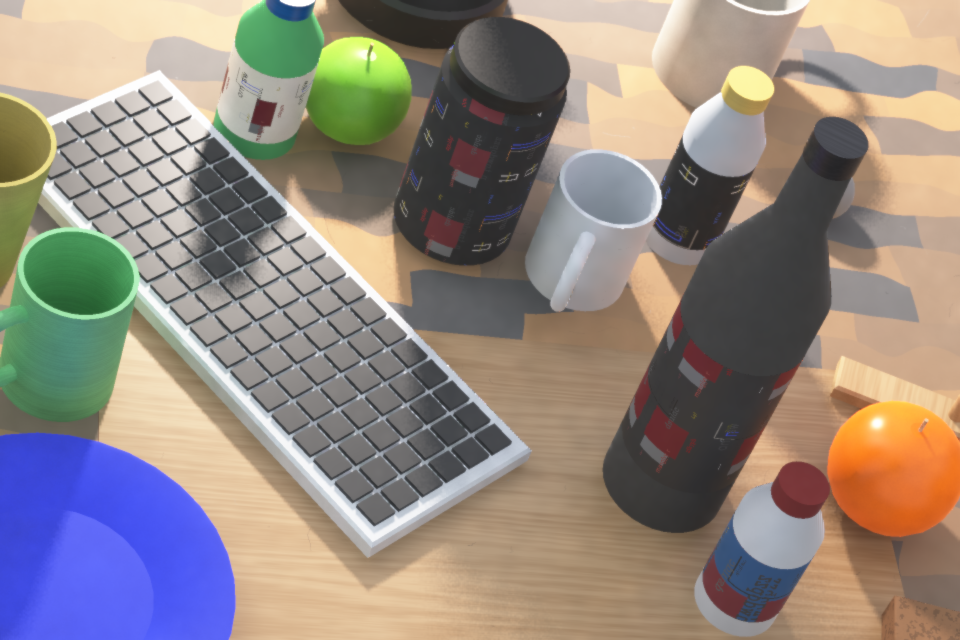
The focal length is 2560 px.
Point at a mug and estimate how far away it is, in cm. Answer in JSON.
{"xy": [584, 244], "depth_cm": 155.5}
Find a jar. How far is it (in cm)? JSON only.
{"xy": [482, 140], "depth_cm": 152.5}
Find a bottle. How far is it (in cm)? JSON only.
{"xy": [733, 346], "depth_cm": 139.5}
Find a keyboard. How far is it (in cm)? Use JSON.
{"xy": [275, 316], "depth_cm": 152.5}
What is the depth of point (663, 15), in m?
1.827
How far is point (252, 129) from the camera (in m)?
1.609
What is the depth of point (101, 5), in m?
1.684
